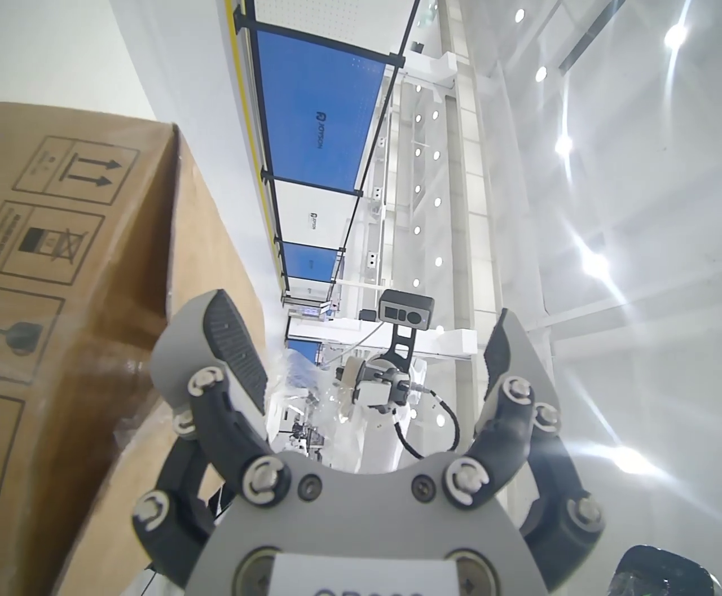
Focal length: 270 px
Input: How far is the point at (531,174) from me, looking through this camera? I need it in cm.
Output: 436.0
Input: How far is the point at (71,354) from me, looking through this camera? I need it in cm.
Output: 9.0
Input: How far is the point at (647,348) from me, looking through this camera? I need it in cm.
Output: 276.6
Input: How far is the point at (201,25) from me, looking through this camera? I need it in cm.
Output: 132.2
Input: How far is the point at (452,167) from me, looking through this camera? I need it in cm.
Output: 573.3
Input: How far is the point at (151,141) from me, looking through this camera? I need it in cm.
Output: 12.0
